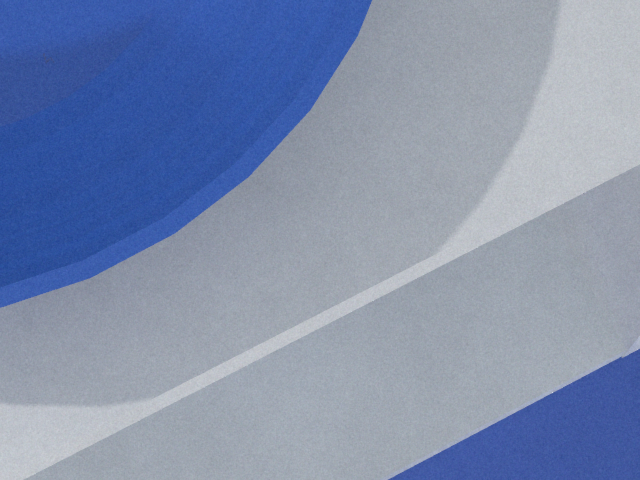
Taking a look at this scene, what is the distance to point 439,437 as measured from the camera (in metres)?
0.541

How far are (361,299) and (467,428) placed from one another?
10.22 inches

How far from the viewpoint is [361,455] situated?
1.772 feet

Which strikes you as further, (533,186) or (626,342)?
(626,342)

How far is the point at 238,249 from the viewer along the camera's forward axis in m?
0.287

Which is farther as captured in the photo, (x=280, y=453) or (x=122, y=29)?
(x=280, y=453)

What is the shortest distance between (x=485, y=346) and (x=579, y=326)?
0.030 m

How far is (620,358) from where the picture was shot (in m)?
0.559

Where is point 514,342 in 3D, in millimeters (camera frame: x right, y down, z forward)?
(61, 32, 550)

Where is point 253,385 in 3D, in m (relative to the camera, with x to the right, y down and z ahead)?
(-0.021, 0.045, 0.546)

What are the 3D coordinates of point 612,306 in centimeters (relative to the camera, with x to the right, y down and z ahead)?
(9.0, 2.0, 54.1)

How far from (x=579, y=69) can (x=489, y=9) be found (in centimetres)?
1.8

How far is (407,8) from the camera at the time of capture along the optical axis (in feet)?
0.979

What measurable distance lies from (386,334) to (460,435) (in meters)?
0.039

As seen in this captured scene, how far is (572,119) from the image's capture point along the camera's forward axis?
293 mm

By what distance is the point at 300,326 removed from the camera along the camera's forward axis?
286mm

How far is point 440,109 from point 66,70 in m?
0.063

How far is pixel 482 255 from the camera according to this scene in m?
0.557

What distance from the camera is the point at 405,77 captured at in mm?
295
